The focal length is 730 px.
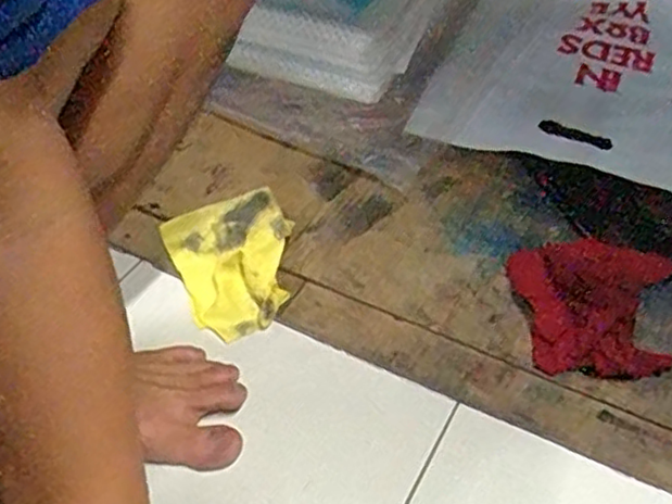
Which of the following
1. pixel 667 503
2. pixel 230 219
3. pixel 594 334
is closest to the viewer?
pixel 667 503

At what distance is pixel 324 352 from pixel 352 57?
375mm

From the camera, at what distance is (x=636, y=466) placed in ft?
1.653

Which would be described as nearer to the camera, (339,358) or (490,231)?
(339,358)

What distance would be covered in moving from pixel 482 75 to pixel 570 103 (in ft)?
0.555

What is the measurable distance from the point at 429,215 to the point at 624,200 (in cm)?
17.8

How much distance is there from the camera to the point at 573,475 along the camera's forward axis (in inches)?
19.66

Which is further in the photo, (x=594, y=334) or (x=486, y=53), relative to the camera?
(x=486, y=53)

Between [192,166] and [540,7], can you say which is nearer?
[192,166]

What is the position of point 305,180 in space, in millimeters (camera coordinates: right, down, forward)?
(-30, -69, 708)

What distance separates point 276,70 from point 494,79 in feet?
1.155

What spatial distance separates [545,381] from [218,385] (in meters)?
0.244

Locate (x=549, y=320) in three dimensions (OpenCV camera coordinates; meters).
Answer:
(0.170, 0.055, 0.576)

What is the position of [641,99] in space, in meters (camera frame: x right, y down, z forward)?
(0.333, -0.167, 0.789)

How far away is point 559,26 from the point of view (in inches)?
35.12

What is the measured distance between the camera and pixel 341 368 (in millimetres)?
562

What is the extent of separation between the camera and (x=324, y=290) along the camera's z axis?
60.9cm

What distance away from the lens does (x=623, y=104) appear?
81.3 centimetres

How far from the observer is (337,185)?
0.701m

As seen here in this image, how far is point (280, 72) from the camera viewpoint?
0.791m

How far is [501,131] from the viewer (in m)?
0.997

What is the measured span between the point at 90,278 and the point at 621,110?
0.684 m

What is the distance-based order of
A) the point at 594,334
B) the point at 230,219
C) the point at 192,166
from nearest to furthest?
the point at 594,334 → the point at 230,219 → the point at 192,166
